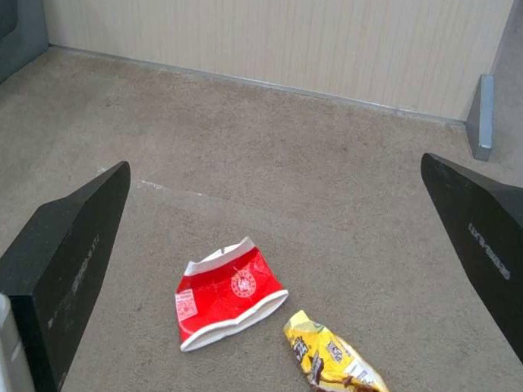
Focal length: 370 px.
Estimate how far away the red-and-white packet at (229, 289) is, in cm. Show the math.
Physical span ≈ 15.4 cm
Opposite edges: (177, 313), (271, 271)
Span in the image = √((271 − 177)² + (313 − 271)²) = 103 px
Depth = focal length × physical span ÷ span in the image = 370 × 15.4 ÷ 103 = 55.3 cm
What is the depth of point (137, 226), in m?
0.669
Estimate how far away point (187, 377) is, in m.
0.492
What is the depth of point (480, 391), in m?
0.505
